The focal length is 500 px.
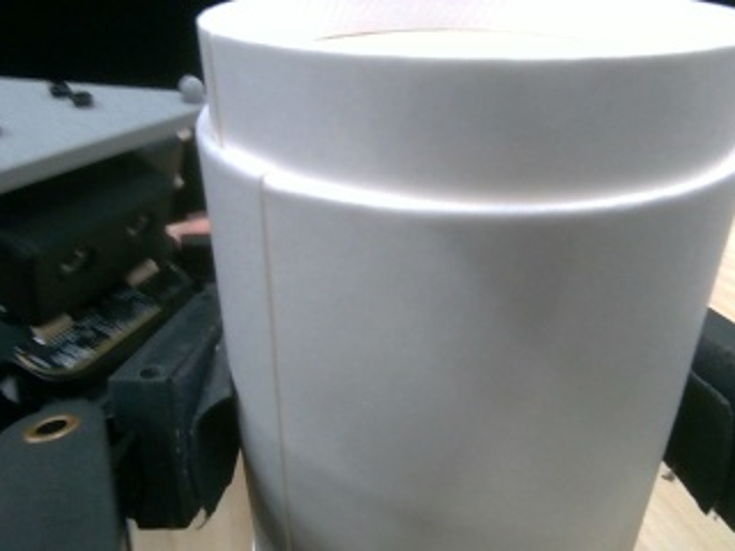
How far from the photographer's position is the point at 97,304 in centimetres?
12.1

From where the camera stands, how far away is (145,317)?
0.412 ft

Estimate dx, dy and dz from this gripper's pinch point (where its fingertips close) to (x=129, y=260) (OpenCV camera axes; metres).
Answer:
(-0.070, -0.010, 0.009)

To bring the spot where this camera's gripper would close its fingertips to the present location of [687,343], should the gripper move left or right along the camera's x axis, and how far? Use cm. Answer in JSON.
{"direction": "right", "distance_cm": 2.3}

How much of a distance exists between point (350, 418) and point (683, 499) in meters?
0.209

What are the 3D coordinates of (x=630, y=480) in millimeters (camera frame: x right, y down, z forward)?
(33, 26, 60)

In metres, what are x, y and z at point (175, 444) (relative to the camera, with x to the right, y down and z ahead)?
(-0.025, 0.022, 0.067)

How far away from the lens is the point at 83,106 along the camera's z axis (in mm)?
108

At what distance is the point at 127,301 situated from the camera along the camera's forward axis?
12.5 cm

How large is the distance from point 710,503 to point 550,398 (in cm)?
4.4

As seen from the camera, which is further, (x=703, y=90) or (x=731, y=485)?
(x=731, y=485)

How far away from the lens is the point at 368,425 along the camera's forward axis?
5.3cm

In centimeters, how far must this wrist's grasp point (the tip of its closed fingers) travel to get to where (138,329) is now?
7.1

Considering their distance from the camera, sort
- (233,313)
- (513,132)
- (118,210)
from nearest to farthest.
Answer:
1. (513,132)
2. (233,313)
3. (118,210)

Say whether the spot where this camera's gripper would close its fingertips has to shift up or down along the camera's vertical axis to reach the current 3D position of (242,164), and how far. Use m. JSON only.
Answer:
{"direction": "up", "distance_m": 0.017}

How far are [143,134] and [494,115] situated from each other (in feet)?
0.310

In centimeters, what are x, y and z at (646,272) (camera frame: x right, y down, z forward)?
(2.6, 0.0, 4.5)

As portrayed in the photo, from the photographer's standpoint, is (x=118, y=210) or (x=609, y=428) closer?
(x=609, y=428)

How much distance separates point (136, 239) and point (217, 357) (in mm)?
55

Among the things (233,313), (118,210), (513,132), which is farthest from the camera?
(118,210)

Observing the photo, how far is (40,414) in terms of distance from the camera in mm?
65

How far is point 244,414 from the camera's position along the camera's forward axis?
0.224ft

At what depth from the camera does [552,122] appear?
0.123 feet

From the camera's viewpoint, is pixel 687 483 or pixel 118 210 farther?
pixel 118 210

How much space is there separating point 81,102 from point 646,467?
0.123 metres

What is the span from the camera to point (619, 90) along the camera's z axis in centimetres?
3.7
